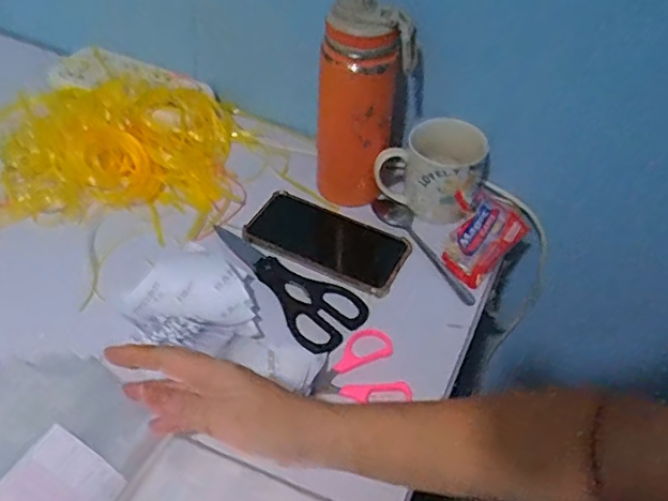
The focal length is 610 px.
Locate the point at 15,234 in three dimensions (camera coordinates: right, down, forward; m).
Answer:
(-0.334, -0.016, 0.639)

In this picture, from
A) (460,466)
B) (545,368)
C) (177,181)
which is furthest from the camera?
(545,368)

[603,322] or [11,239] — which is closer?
[11,239]

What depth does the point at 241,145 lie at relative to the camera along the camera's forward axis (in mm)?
752

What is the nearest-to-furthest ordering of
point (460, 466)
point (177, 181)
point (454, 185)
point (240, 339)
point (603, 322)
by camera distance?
point (460, 466) → point (240, 339) → point (454, 185) → point (177, 181) → point (603, 322)

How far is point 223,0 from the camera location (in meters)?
0.69

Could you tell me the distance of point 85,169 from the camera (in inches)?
26.81

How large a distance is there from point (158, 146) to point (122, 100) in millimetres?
85

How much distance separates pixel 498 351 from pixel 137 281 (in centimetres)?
53.8

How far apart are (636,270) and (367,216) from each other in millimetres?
316

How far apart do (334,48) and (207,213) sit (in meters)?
0.23

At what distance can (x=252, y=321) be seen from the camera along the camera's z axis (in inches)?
22.02

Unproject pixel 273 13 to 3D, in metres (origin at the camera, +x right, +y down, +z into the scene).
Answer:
(-0.066, -0.257, 0.660)

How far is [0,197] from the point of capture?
0.66 metres

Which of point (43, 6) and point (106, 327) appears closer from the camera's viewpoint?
point (106, 327)

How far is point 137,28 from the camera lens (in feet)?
2.66

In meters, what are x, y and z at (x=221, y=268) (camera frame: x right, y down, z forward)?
(-0.107, 0.017, 0.578)

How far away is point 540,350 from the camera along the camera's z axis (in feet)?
2.83

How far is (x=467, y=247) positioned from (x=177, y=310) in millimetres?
298

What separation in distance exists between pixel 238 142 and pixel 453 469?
48.7cm

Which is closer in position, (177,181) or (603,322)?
(177,181)

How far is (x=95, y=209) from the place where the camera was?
2.174 ft

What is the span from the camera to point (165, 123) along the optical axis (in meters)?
0.73
